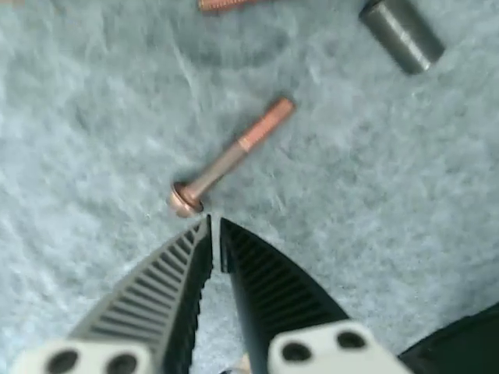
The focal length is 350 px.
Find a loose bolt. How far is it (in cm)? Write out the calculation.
Pixel: (235, 157)
Opposite edges: (174, 208), (293, 112)
Apparent size = √((293 − 174)² + (208 − 112)²) = 153 px
Actual size ≈ 7.4 cm
Depth = focal length × actual size / apparent size = 350 × 7.4 / 153 = 16.9 cm
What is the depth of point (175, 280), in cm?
9.9
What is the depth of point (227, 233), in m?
0.127
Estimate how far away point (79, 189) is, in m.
0.179
